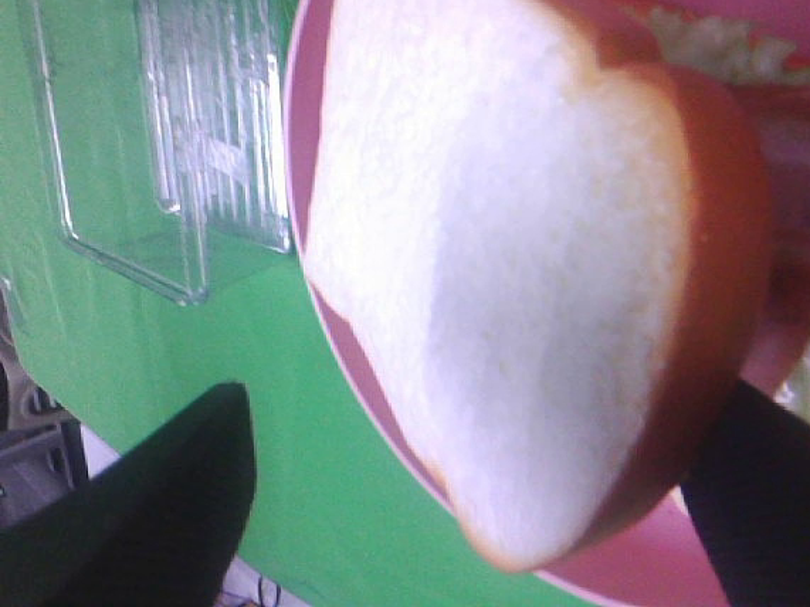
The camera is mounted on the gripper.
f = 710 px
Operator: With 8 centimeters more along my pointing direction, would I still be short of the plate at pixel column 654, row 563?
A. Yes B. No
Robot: B.
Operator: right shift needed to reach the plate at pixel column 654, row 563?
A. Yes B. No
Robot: A.
